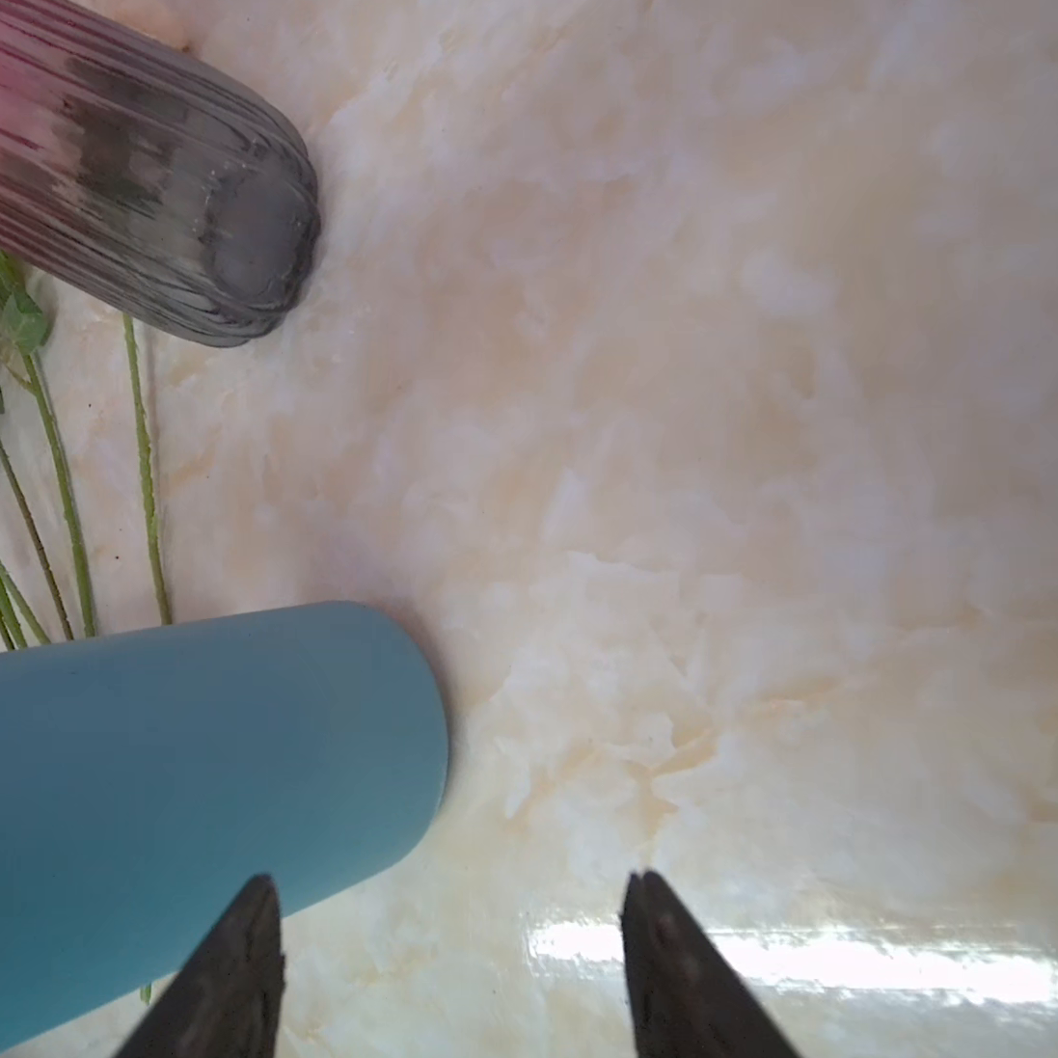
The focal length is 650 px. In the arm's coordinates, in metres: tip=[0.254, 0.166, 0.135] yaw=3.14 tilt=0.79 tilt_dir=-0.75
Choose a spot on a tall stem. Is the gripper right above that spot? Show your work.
Tall stem: pixel (148, 480)
Where the gripper would land: (690, 733)
Error right in the image ≈ -0.287 m
Error up in the image ≈ 0.093 m
Image right, in the arm's axes = (cos(yaw), sin(yaw)) = (cos(3.14), sin(3.14)) = (-1.000, 0.002)
Image up, in the arm's axes = (-sin(yaw), cos(yaw)) = (-0.002, -1.000)
Move = error right × image right + error up × image up = -0.287 × (-1.000, 0.002) + 0.093 × (-0.002, -1.000) = (0.287, -0.094) m
Goal = tip + move = (0.254, 0.166) + (0.287, -0.094) = (0.541, 0.072) m
Distance to move = √(0.287² + (-0.094)²) = 0.302 m
Lined up (within 0.02 m)? 0.302 ≥ 0.02, so no
